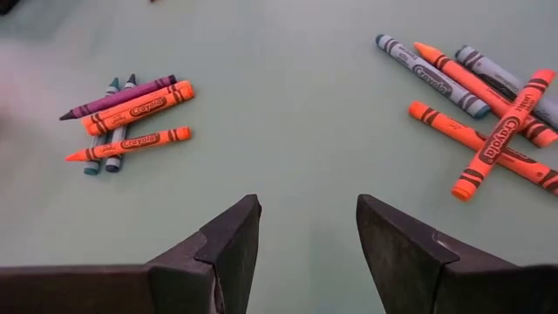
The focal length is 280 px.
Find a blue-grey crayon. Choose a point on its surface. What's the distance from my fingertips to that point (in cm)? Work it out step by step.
Where the fingertips would meet: pixel (307, 208), depth: about 11.0 cm
Blue-grey crayon: pixel (467, 101), depth: about 15.7 cm
Forward = object depth - fingertip depth = 15.7 - 11.0 = 4.7 cm
Right of the fingertips: about 9.4 cm
Down from the fingertips: about -5.1 cm
Straight-line distance = sqrt(forward^2 + right^2 + down^2) = sqrt(4.7^2 + 9.4^2 + (-5.1)^2) = 11.7 cm
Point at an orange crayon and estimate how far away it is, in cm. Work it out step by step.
Pixel: (179, 134)
Edges: (65, 160), (189, 131)
Apparent span = sqrt((189 - 65)^2 + (160 - 131)^2) = 127 px
Physical span: about 9.4 cm
Distance from the camera = focal length * physical span / apparent span = 280 * 9.4 / 127 = 20.7 cm
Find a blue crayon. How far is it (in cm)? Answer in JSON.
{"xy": [91, 165], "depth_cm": 20.9}
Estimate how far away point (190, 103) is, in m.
0.220
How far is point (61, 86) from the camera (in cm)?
27.5
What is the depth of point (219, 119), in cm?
20.5
